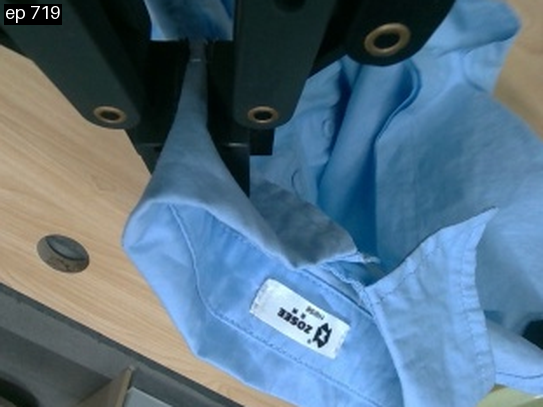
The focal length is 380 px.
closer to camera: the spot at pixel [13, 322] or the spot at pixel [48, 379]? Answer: spot at pixel [13, 322]
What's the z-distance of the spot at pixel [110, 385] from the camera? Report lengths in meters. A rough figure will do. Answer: 1.5
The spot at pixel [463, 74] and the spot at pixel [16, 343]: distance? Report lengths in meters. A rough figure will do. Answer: 1.7
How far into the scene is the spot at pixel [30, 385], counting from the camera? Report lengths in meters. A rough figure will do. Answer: 1.6
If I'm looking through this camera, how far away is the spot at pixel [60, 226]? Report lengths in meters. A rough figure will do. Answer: 0.3
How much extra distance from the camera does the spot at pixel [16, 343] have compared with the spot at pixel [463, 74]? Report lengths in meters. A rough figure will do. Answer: 1.2
